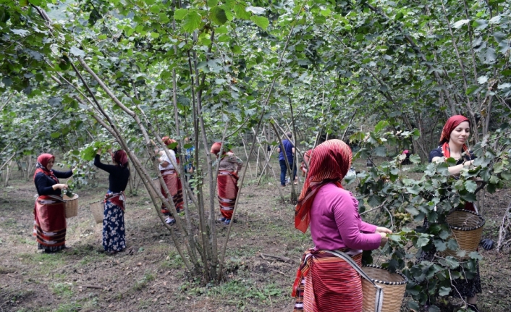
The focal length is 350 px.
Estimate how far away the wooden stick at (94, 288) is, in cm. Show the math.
Endpoints: (81, 286), (104, 288)
Physical size ≈ 28.3 cm
Size in pixels = √((104 − 81)² + (288 − 286)²) = 23 px
Depth = focal length × physical size ÷ size in pixels = 350 × 28.3 ÷ 23 = 430.7 cm
